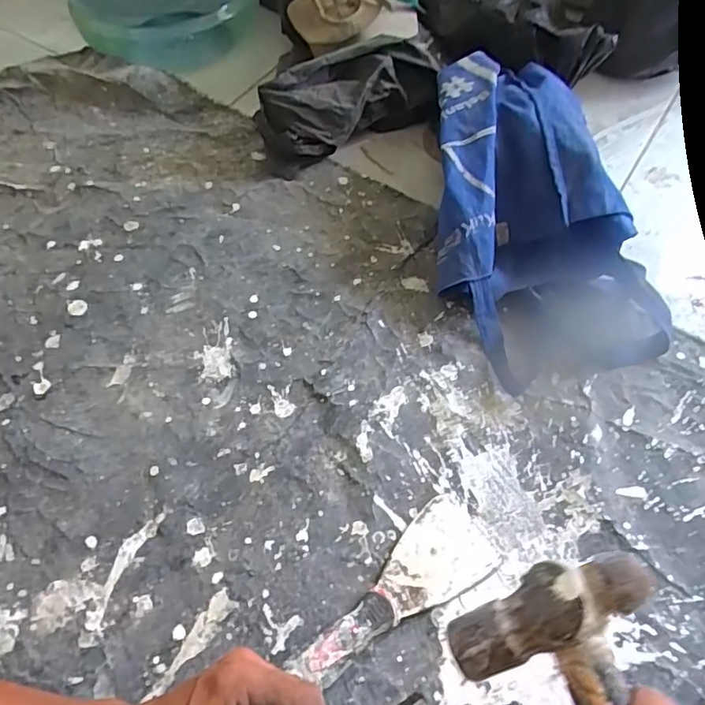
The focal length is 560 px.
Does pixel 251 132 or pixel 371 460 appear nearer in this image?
pixel 371 460

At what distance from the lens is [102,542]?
455 millimetres

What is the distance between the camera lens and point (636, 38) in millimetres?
721

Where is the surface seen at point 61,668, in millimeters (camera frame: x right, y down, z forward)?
(-212, 230, 405)

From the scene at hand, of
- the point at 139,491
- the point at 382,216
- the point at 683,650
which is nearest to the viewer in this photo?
the point at 683,650

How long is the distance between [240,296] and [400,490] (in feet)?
0.854

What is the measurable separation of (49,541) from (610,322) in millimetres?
542

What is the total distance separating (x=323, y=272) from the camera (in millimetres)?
599

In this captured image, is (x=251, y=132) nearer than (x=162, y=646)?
No

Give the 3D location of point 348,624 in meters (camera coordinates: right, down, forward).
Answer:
(-0.003, 0.199, 0.406)

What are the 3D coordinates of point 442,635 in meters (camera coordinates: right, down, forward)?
(0.067, 0.212, 0.416)

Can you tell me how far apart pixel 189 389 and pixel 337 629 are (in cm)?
25.2

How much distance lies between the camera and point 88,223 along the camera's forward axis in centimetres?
63.6

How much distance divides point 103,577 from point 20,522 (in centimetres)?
9.0

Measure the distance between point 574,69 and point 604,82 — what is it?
10.0 centimetres

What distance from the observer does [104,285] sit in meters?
0.596

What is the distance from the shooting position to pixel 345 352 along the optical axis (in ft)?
1.770

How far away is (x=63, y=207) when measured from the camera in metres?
0.650

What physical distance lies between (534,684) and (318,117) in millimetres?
588

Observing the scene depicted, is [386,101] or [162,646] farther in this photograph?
[386,101]

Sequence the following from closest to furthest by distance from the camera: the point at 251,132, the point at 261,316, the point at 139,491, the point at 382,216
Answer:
the point at 139,491, the point at 261,316, the point at 382,216, the point at 251,132

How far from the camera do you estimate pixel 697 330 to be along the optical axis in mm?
553

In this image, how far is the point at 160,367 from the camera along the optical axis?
540 mm
